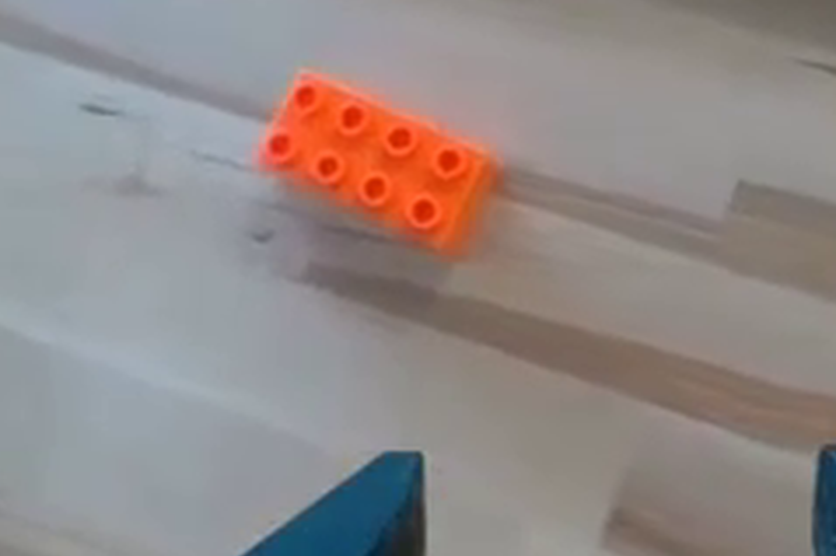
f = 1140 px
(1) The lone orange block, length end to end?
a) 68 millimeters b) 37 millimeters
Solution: a)
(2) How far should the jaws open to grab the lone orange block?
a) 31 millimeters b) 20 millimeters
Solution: a)
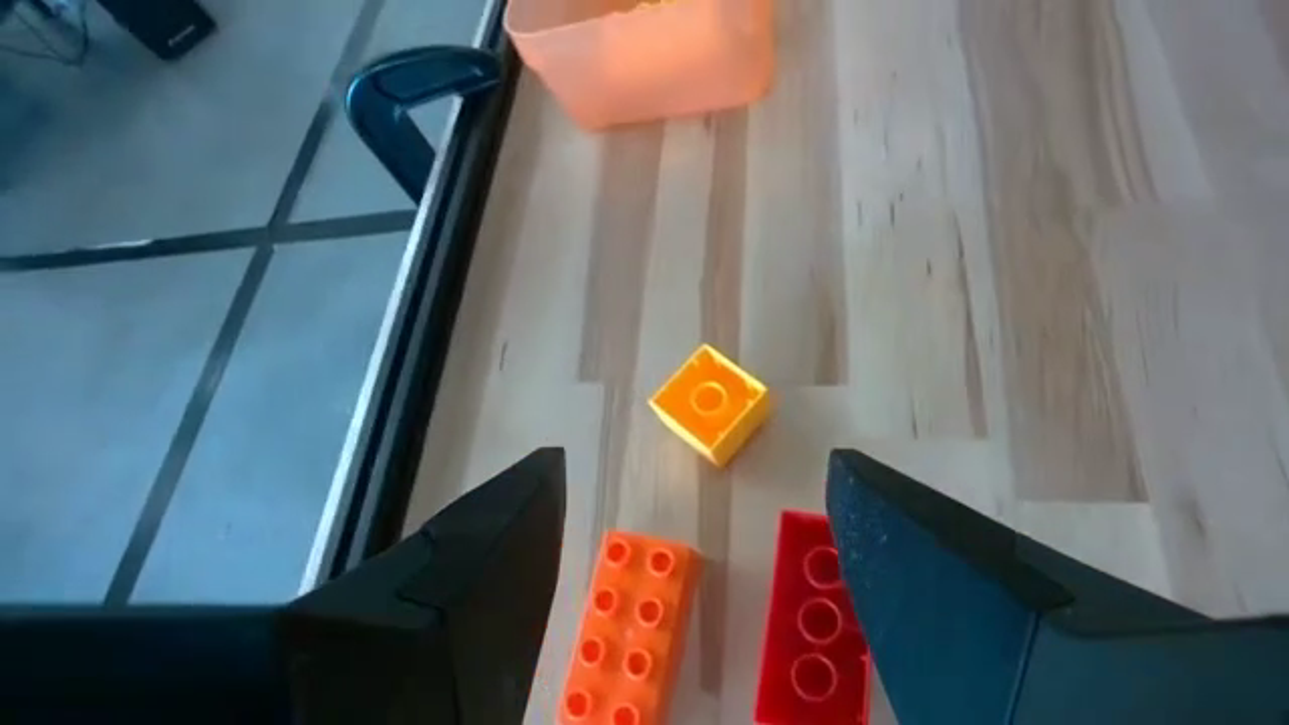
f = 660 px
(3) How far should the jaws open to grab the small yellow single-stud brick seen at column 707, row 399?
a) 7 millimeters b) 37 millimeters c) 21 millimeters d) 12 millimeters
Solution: b)
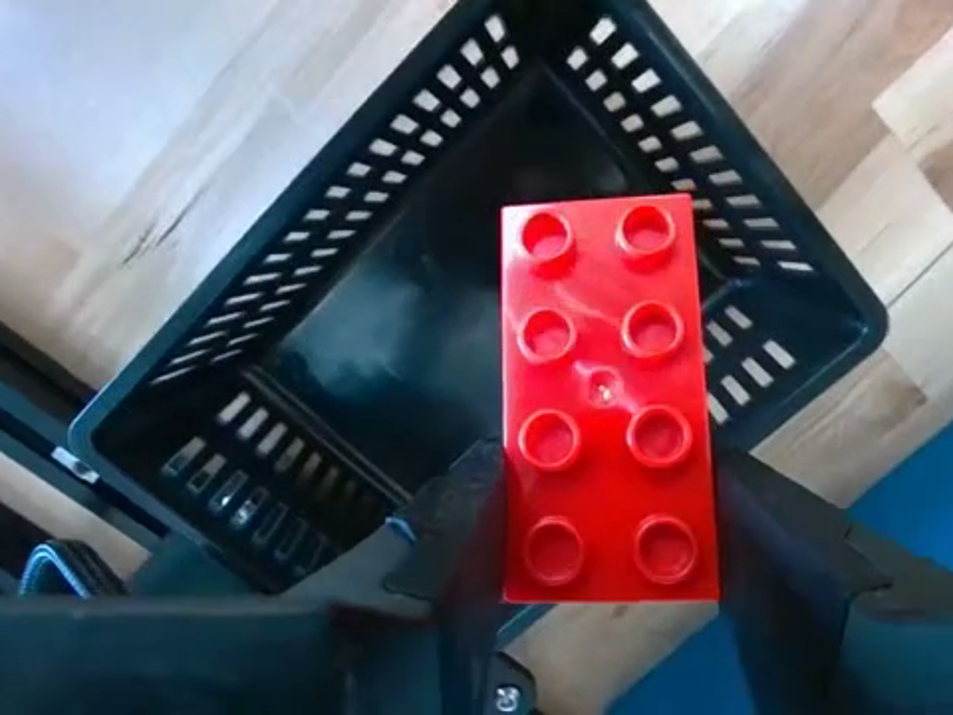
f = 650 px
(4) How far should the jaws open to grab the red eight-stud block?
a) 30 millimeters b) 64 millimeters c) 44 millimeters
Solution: a)
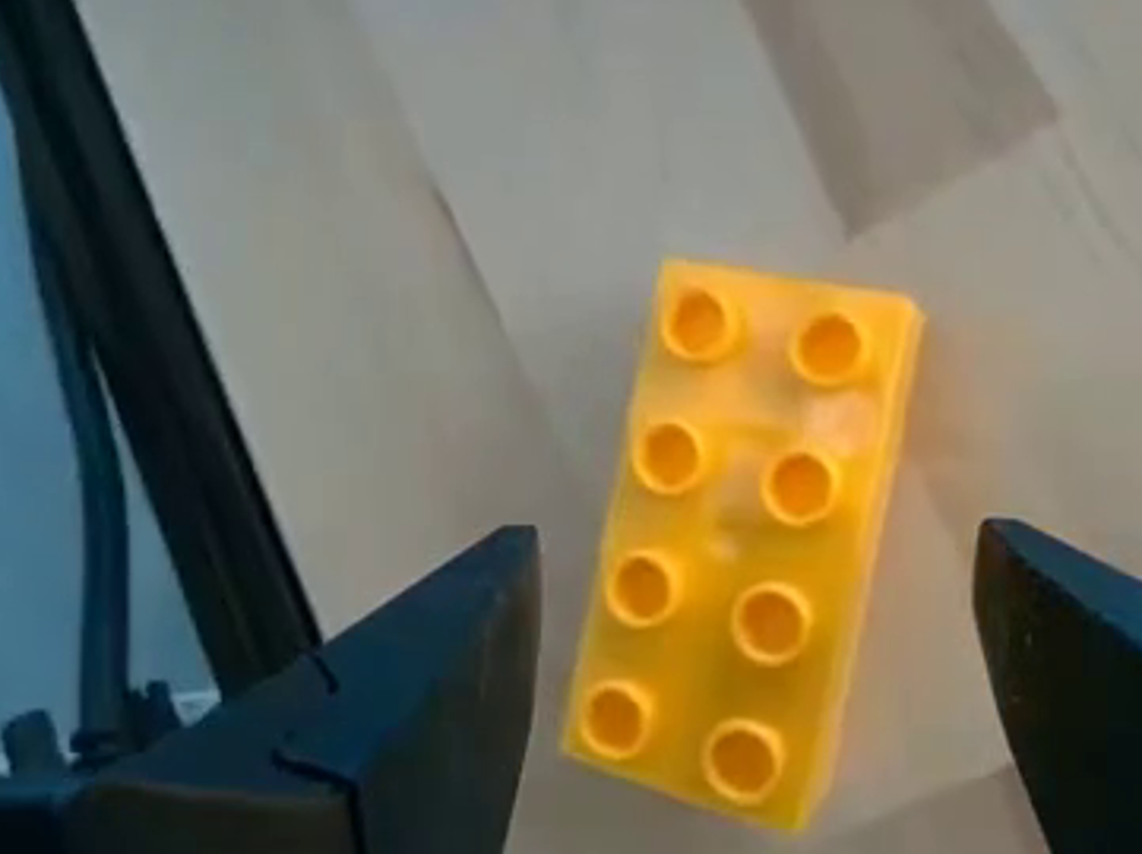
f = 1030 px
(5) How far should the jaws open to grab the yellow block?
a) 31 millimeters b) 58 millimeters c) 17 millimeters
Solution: a)
